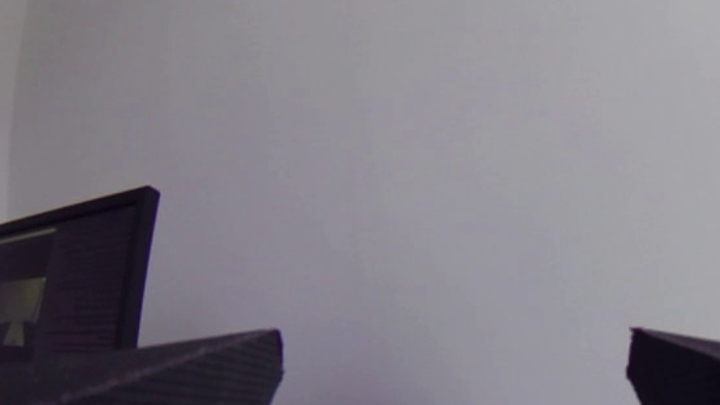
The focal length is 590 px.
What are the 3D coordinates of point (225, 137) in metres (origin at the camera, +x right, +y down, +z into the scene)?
(-0.292, -0.138, 1.253)

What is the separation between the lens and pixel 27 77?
6.885 ft

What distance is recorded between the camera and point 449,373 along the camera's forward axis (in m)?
0.895

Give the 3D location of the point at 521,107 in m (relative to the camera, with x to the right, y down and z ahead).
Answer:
(0.238, -0.142, 0.850)

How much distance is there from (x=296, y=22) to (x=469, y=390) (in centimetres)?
76.8

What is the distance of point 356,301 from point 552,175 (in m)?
0.404

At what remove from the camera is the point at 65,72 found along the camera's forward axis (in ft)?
6.052

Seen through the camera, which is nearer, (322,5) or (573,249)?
(573,249)

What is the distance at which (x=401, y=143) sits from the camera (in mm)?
975

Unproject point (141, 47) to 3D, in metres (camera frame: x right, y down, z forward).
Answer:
(-0.617, -0.419, 1.526)

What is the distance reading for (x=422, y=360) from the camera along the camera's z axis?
92.5cm

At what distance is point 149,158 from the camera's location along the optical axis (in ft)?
4.716

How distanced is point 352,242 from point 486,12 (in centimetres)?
44.8

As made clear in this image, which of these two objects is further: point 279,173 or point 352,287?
point 279,173

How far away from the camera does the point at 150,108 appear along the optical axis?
1.460 metres

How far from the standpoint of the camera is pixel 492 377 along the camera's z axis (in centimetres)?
85.0

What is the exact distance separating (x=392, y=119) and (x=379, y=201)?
0.458 feet

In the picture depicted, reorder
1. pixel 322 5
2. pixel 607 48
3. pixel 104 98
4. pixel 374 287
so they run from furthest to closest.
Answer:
pixel 104 98 > pixel 322 5 > pixel 374 287 > pixel 607 48

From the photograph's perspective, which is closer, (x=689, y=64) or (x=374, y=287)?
(x=689, y=64)

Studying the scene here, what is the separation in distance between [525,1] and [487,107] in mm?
178

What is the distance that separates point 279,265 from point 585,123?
0.626 meters

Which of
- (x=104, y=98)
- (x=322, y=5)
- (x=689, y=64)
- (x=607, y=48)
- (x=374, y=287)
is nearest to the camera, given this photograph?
(x=689, y=64)

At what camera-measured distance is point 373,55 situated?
102.5 centimetres
